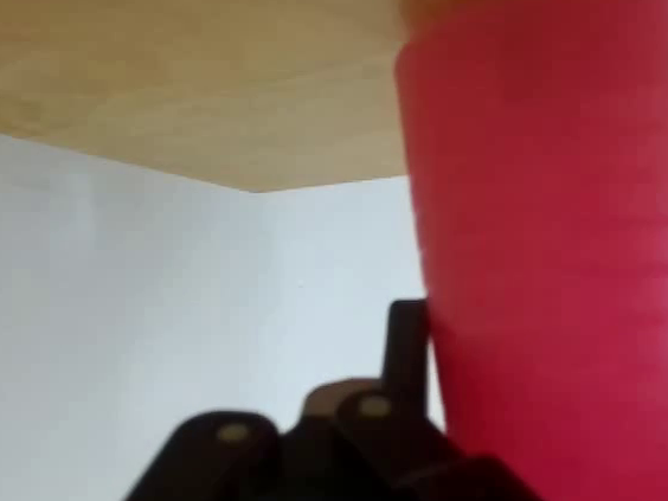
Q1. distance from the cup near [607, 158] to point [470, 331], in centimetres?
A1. ~3.6cm

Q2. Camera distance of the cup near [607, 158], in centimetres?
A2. Its depth is about 12.0cm.

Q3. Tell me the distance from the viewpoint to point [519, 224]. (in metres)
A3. Point [519, 224] sits about 0.128m away.

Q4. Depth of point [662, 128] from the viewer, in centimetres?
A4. Estimated at 11.8cm.

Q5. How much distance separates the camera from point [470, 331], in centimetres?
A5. Around 13.8cm.

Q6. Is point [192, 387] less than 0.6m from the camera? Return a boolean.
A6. true

